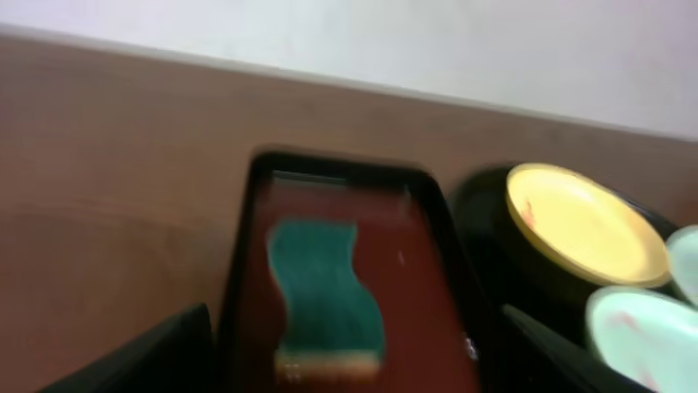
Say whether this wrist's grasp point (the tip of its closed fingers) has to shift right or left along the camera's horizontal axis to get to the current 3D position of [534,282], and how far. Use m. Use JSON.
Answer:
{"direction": "right", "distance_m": 0.179}

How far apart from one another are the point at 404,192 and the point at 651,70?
630mm

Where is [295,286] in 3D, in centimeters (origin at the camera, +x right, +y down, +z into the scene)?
(-4.3, 6.7, 26.5)

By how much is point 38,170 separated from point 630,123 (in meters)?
0.99

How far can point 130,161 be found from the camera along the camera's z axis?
1.147 ft

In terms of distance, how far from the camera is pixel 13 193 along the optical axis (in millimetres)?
291

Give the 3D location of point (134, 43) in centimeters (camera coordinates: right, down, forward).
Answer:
(-32.0, -22.6, 51.5)

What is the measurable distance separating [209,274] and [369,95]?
1.342ft

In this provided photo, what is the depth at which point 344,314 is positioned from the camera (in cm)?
25.1

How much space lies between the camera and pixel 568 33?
598 mm

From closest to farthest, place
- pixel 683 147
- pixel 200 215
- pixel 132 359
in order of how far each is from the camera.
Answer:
1. pixel 132 359
2. pixel 200 215
3. pixel 683 147

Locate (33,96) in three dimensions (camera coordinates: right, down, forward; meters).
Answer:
(-0.358, -0.113, 0.393)

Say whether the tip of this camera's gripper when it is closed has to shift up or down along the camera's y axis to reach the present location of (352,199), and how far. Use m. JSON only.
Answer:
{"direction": "up", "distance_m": 0.032}

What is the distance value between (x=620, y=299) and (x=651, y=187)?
0.35m

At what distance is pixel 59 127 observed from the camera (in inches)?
14.32

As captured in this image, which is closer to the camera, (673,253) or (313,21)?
(673,253)

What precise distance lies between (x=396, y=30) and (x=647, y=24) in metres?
0.45

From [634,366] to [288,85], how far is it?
52.1 cm

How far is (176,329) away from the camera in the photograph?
7.7cm

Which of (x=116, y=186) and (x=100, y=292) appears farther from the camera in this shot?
(x=116, y=186)

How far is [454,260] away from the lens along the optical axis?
1.037ft

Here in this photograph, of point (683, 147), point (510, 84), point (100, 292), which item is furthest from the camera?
point (683, 147)

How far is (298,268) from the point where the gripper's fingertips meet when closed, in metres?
0.19

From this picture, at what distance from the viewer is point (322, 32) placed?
542mm

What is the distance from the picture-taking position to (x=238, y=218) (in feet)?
1.06

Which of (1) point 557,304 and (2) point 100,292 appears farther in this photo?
(1) point 557,304

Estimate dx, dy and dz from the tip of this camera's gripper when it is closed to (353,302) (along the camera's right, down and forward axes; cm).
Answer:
(0.2, 4.4, 16.5)
